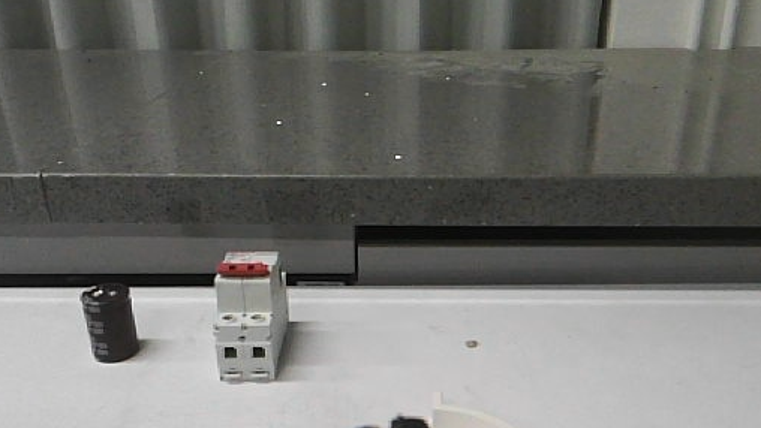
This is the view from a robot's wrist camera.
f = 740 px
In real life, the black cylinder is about 0.052 m long.
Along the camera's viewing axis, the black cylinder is 0.477 m out.
